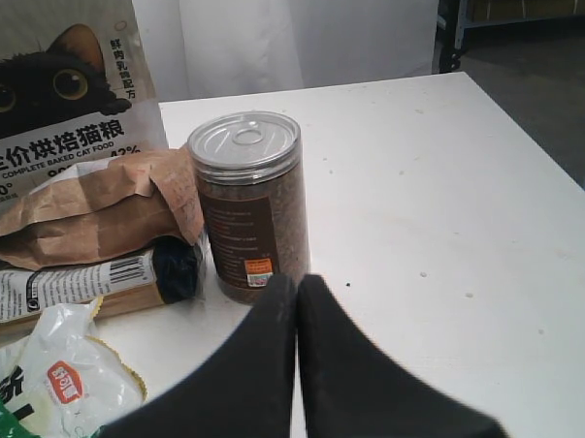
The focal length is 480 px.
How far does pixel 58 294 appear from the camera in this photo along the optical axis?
0.34 meters

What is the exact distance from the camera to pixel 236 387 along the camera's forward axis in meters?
0.07

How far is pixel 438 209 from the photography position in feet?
1.45

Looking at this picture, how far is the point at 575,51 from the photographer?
8.621 feet

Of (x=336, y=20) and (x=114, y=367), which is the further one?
(x=336, y=20)

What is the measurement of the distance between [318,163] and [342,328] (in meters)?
0.45

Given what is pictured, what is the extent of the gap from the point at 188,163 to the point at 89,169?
70 mm

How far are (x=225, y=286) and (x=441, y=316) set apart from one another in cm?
16.0

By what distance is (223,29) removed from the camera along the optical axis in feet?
2.59

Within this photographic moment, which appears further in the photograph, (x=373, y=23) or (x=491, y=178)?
(x=373, y=23)

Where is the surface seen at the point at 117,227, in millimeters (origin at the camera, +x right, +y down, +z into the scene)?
(-125, 6, 343)

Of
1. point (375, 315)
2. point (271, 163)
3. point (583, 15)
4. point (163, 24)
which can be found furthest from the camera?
point (583, 15)

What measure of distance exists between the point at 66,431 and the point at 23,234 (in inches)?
5.94

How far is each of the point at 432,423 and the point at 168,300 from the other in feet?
1.08

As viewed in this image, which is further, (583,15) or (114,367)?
(583,15)

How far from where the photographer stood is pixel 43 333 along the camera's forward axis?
303 mm

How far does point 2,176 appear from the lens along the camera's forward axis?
345mm

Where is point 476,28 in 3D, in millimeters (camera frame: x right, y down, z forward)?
(1111, -1151, 2884)

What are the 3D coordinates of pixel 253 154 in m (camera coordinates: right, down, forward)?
(-0.024, -0.040, 0.295)

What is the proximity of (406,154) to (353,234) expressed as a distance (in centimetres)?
15.1

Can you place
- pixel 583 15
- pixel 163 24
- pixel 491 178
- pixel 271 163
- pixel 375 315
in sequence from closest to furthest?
pixel 271 163 < pixel 375 315 < pixel 491 178 < pixel 163 24 < pixel 583 15

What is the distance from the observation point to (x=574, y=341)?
31.6 cm

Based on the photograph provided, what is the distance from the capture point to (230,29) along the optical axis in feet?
2.60
